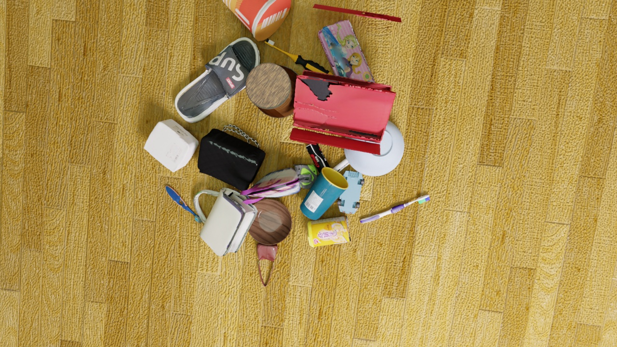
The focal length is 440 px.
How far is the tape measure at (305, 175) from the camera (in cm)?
112.6
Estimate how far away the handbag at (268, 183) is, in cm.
106.2
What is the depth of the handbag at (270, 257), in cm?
116.8
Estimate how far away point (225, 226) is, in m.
1.099
